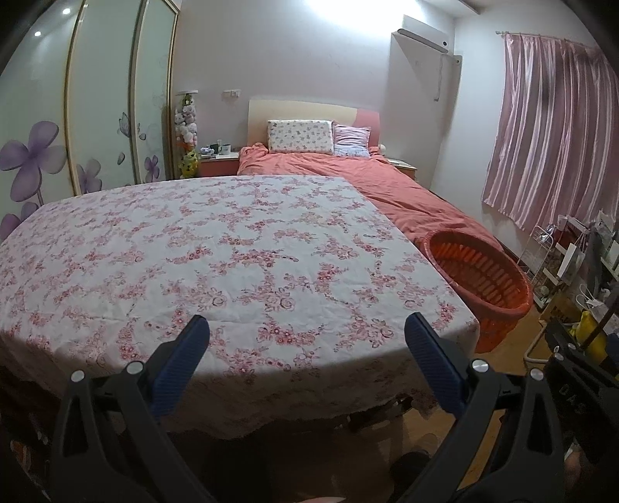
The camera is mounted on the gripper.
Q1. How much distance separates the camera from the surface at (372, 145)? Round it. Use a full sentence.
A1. The distance between the lens and the surface at (372, 145) is 243cm.

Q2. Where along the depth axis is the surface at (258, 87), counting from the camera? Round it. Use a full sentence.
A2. The surface at (258, 87) appears at a camera distance of 194cm.

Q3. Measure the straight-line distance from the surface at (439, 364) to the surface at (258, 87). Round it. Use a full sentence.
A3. The surface at (439, 364) and the surface at (258, 87) sit about 260cm from each other.

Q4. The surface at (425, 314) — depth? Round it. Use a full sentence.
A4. Seen from the camera, the surface at (425, 314) lies at a depth of 25cm.

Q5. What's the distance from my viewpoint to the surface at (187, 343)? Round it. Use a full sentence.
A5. Seen from the camera, the surface at (187, 343) lies at a depth of 9cm.

